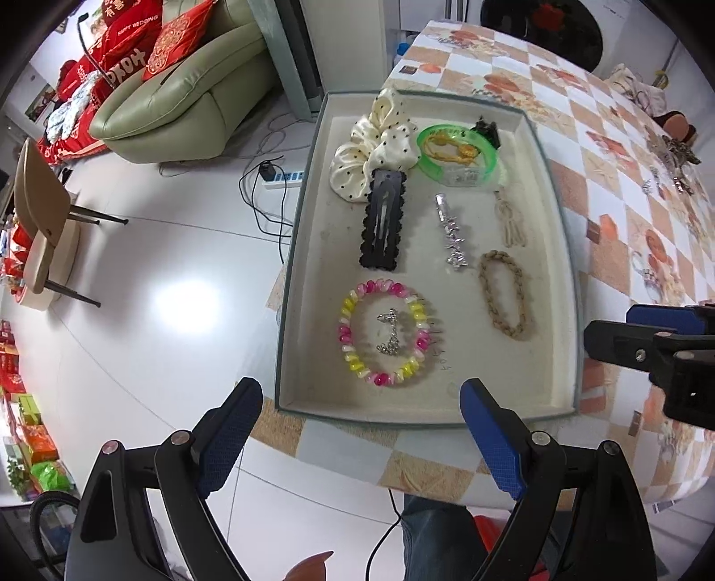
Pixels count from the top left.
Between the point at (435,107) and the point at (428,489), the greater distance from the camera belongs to the point at (435,107).
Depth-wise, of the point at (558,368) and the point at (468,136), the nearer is the point at (558,368).
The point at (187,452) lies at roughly 62 mm from the camera.
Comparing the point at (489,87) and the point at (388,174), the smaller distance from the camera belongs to the point at (388,174).
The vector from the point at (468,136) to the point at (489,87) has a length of 141 mm.
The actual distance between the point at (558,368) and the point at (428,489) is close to 136 mm.
